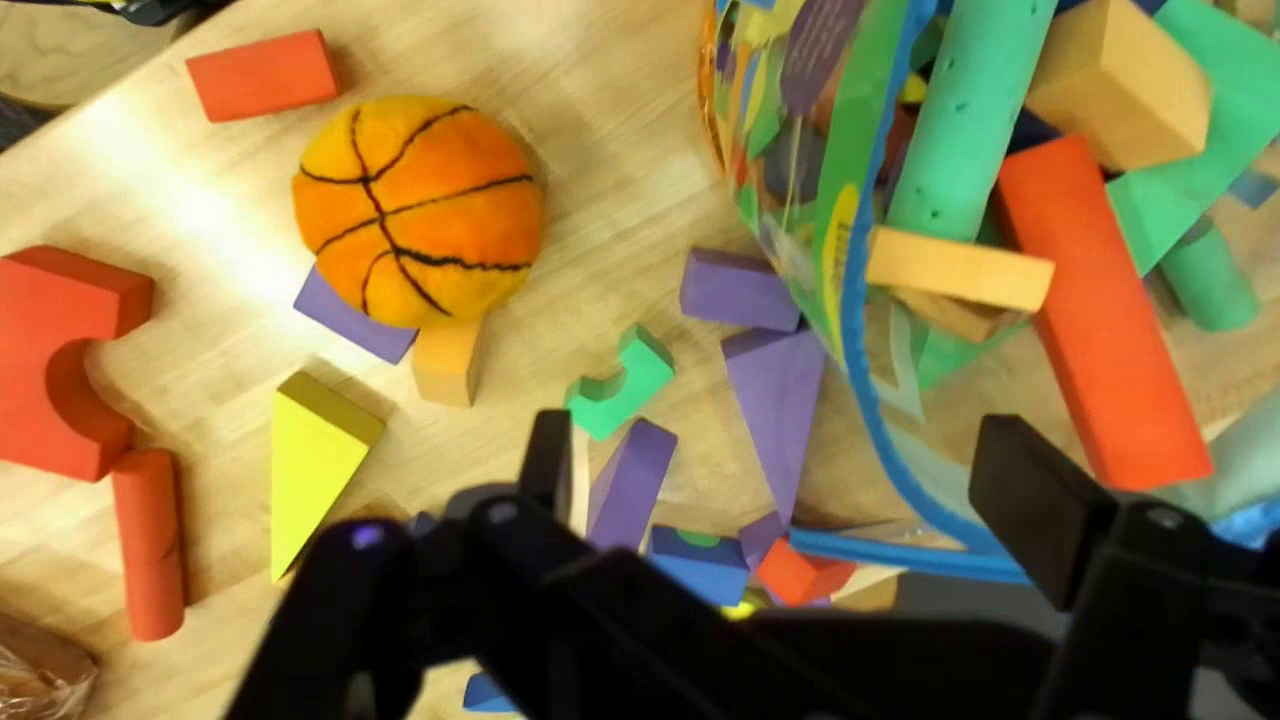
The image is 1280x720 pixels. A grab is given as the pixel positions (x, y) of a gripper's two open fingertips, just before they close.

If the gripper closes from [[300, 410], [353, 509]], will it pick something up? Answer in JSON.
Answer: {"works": false, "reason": "finger_hits_object"}

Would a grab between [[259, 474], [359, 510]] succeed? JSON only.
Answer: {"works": true}

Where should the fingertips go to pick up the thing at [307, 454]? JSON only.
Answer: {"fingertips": [[265, 480], [379, 484]]}

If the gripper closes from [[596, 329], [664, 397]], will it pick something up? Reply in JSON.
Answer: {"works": true}

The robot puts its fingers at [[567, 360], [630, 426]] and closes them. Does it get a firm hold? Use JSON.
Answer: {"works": true}

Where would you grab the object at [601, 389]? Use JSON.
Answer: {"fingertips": [[588, 338], [666, 406]]}

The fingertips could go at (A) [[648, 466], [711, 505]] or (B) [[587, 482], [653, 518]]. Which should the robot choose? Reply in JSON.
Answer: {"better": "B", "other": "slips"}

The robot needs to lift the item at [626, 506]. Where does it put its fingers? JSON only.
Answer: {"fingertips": [[597, 467], [665, 502]]}

